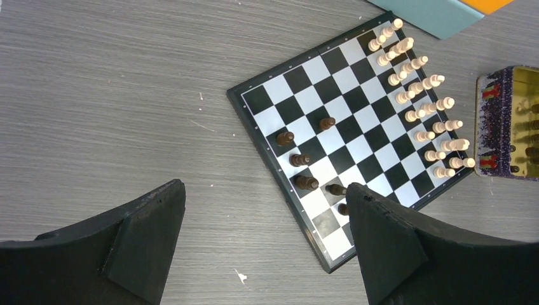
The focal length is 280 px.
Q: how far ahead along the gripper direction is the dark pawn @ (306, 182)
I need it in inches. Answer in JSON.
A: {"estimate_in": 4.0}
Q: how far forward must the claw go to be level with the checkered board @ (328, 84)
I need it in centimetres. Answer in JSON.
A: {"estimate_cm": 24.0}
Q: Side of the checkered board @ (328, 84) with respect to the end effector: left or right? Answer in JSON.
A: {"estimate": "right"}
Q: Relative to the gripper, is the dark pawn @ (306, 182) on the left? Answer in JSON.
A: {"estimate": false}
